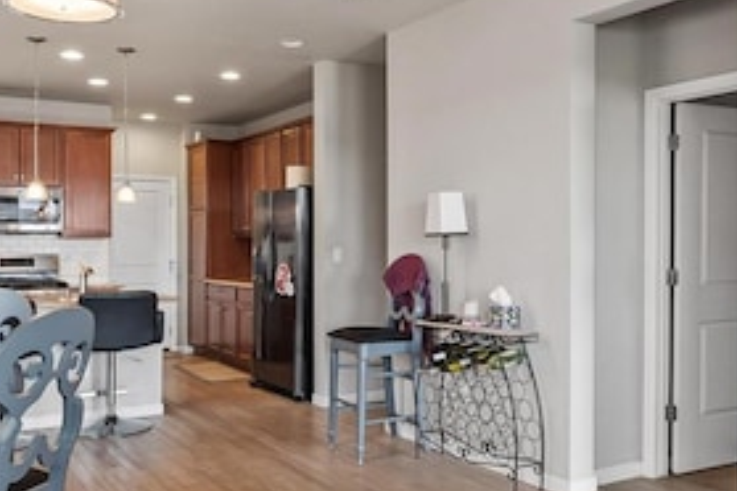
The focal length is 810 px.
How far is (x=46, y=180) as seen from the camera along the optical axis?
7530 mm

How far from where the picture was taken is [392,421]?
5.39 m

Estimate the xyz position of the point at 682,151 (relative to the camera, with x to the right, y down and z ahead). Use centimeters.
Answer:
(179, -53, 458)

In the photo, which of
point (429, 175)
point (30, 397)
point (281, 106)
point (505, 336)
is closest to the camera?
point (30, 397)

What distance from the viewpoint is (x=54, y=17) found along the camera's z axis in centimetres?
363

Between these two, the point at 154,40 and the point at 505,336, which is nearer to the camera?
the point at 505,336

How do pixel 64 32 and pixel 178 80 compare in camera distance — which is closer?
pixel 64 32

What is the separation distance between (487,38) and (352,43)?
57.5 inches

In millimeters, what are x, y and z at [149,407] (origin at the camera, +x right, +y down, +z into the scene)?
(-1642, 1214, 6169)

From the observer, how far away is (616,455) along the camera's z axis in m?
4.55

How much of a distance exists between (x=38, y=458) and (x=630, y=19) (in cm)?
371

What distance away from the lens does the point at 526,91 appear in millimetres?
4468

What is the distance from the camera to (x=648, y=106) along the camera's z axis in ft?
15.0

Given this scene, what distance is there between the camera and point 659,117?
178 inches

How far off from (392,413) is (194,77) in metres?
3.51

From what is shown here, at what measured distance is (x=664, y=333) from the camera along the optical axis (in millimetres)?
4578

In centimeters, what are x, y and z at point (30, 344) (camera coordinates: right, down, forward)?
(-113, 33, 274)

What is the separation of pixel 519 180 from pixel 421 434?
1757 mm

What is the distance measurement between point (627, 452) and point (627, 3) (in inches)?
96.4

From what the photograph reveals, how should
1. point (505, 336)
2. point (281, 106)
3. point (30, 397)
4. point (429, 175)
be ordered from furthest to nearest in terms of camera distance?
point (281, 106)
point (429, 175)
point (505, 336)
point (30, 397)

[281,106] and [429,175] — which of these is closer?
[429,175]

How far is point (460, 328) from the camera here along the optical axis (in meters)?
4.52

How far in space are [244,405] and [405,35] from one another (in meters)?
3.21
